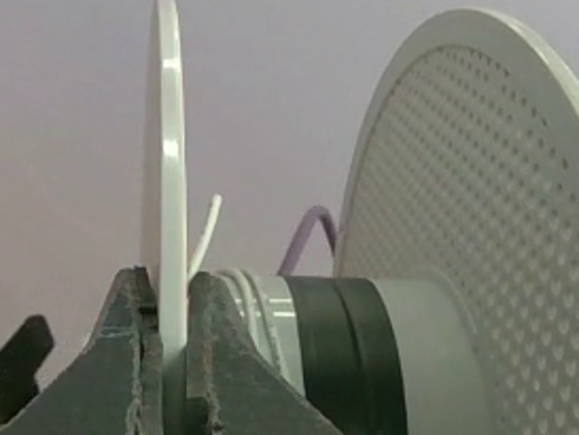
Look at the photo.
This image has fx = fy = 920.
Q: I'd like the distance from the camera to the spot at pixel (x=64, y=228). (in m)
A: Looks like 0.914 m.
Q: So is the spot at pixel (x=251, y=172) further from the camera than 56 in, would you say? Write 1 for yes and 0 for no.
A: 0
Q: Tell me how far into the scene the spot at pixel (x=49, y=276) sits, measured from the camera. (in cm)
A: Estimated at 92.6 cm.
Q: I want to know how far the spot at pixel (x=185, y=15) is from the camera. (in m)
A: 0.848 m from the camera.
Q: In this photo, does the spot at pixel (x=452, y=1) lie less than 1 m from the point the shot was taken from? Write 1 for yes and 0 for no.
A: 1
